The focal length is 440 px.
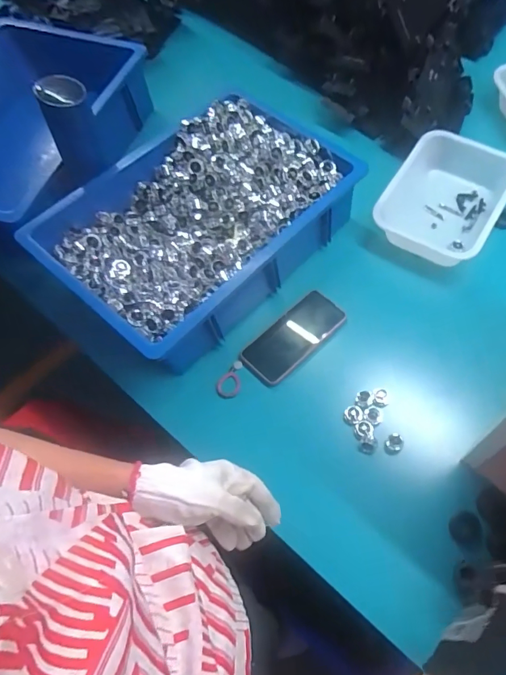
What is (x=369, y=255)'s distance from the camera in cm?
78.3

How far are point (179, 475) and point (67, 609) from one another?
20.2cm

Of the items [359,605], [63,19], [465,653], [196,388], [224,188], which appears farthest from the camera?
[63,19]

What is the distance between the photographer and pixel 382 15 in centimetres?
82.6

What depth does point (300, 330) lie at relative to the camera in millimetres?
693

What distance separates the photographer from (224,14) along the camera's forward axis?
115.7 cm

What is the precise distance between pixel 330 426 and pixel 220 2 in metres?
1.08

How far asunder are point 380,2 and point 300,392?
28.66 inches

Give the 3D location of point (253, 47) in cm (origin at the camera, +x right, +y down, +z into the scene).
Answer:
(2.1, -67.6, 110.3)

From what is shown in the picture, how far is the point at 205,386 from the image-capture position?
0.68 metres

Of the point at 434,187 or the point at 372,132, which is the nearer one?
the point at 434,187

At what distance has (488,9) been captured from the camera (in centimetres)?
101.0

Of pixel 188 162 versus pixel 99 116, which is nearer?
pixel 188 162

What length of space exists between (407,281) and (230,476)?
48.7cm

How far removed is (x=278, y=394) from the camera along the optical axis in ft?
2.17

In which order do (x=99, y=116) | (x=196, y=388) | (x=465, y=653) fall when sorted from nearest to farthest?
1. (x=465, y=653)
2. (x=196, y=388)
3. (x=99, y=116)

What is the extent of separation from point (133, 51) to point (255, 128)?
13.81 inches

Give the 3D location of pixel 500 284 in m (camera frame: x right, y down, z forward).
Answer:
(0.435, -0.089, 0.699)

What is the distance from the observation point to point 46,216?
29.76 inches

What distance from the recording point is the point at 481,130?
989mm

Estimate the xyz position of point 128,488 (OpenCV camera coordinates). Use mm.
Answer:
(-113, 151, 441)

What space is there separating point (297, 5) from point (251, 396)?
827mm
